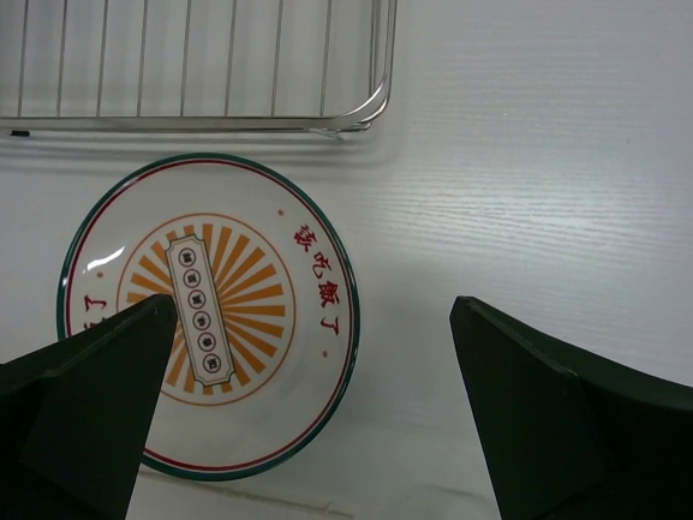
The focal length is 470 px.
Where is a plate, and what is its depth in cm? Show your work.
Position in the image: (214, 231)
Opposite edges: (125, 178), (306, 444)
Span in the image = √((306 - 125)² + (444 - 178)²) = 322 px
Actual span ≈ 19.6 cm
Distance = focal length · actual span / span in the image = 470 · 19.6 / 322 = 28.6 cm
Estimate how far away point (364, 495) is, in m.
0.28
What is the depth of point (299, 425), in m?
0.28
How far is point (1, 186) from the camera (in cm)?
34.3
